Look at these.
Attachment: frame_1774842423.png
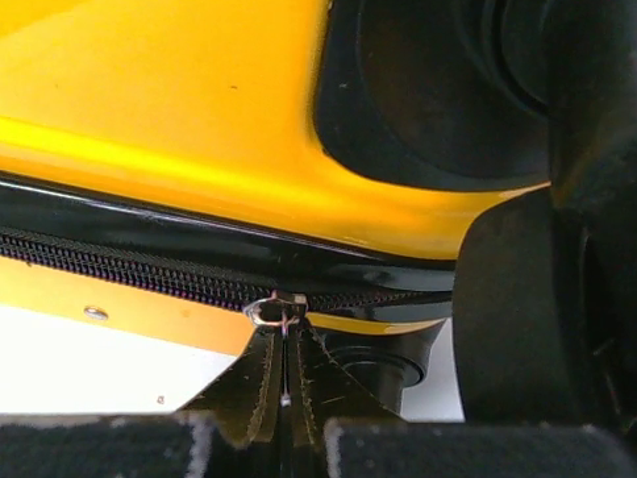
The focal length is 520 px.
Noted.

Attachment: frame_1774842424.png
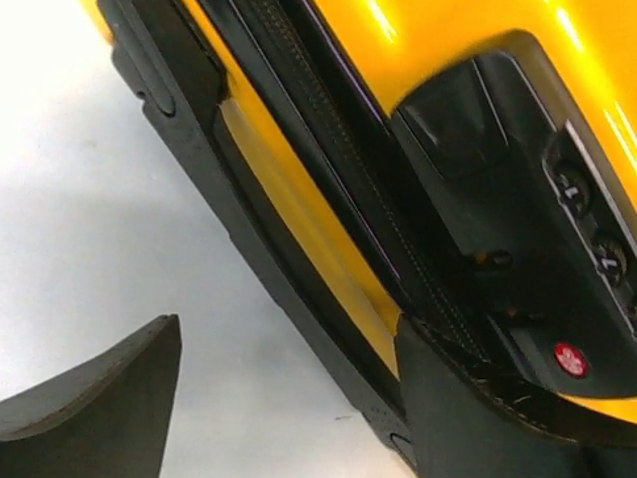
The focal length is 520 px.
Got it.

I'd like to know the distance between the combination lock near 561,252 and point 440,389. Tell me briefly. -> Roughly 3.7 centimeters.
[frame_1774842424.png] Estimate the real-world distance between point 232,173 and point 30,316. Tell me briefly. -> Around 11.3 centimeters, point to point.
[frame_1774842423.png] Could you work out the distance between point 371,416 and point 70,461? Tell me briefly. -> 5.4 centimeters
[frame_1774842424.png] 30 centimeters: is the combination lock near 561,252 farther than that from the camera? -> No.
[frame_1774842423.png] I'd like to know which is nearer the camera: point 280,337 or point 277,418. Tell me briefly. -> Closer: point 277,418
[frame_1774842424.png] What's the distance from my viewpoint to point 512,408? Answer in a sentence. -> The camera is 8.2 centimeters from point 512,408.
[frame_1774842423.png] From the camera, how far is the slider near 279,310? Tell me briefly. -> Close to 13.8 centimeters.
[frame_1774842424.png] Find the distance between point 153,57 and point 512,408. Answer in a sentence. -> That's roughly 12.3 centimeters.
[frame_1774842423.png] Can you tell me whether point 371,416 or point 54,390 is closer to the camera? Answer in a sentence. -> The closer one is point 371,416.
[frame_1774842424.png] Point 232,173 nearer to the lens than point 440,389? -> No.
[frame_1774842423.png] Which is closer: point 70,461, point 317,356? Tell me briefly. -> Closer: point 70,461
